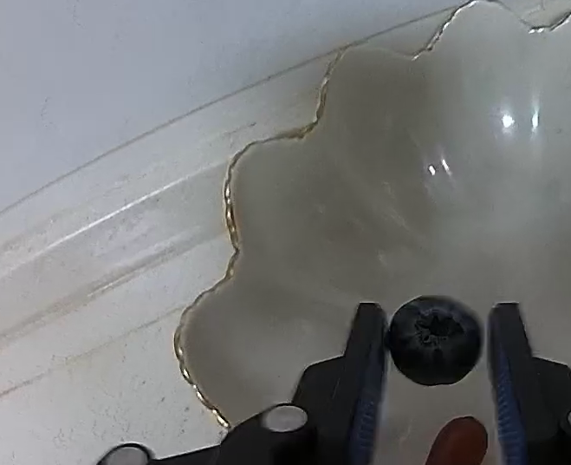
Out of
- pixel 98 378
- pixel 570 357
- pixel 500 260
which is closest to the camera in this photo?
pixel 570 357

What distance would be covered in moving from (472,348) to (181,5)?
147mm

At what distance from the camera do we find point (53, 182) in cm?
21.8

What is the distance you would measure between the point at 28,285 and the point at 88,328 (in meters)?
0.04

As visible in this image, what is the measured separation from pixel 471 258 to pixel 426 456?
0.09 metres

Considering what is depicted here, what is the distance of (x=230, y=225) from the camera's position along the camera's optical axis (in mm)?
184

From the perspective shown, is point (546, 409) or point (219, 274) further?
point (219, 274)

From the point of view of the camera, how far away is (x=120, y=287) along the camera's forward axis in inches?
10.22

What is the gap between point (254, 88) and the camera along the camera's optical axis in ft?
0.72

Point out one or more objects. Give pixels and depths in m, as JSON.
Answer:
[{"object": "white scalloped bowl", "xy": [529, 149], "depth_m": 0.222}, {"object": "small red fruit", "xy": [454, 455], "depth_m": 0.172}, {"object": "blueberry", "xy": [433, 351], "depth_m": 0.103}]

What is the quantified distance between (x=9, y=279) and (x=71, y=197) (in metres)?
0.06

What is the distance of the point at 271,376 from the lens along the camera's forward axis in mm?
180

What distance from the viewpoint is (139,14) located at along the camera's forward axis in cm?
17.1

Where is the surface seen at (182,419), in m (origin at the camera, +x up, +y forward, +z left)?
(-0.081, 0.224, 0.049)

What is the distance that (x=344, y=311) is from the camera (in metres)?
0.21

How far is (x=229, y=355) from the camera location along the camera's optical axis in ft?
0.56

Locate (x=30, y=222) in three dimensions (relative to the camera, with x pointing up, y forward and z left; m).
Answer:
(0.002, 0.224, 0.118)

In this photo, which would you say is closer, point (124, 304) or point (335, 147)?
point (335, 147)
